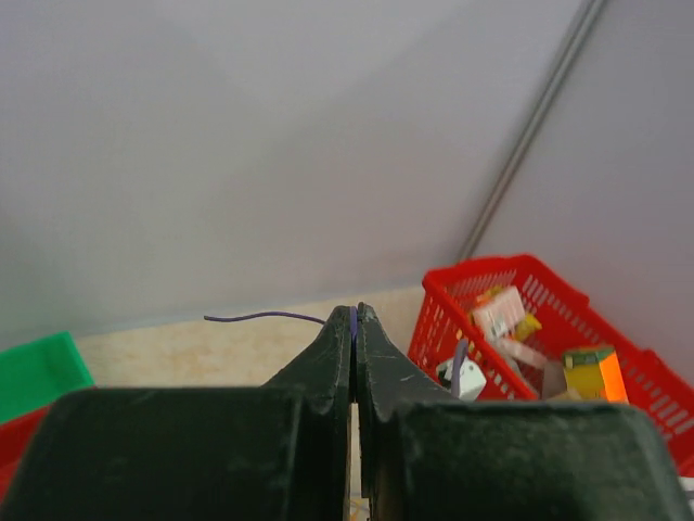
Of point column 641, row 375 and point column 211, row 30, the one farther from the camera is point column 641, row 375.
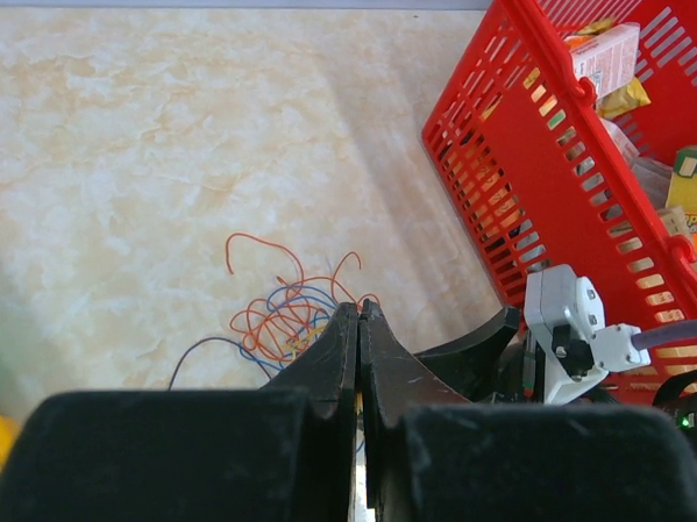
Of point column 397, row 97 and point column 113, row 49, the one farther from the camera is point column 397, row 97.
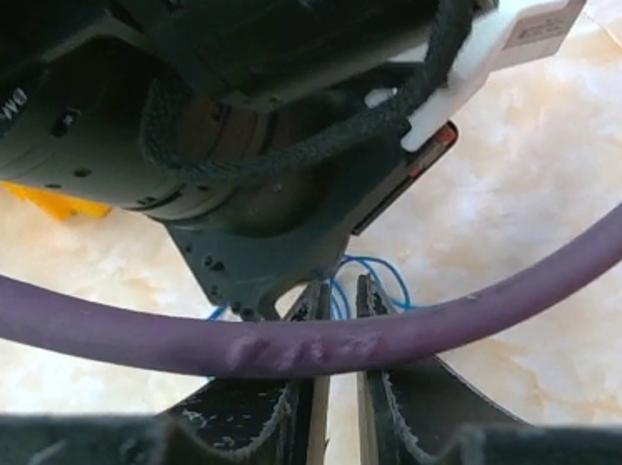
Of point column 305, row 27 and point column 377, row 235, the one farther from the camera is point column 377, row 235.
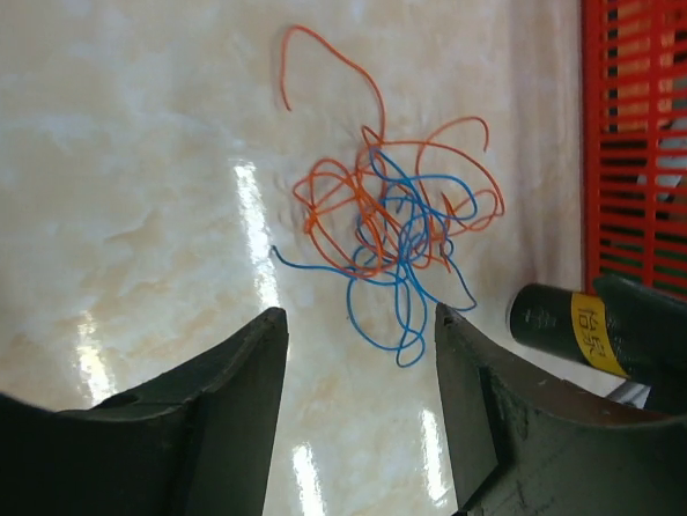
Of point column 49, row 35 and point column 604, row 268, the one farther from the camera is point column 604, row 268.
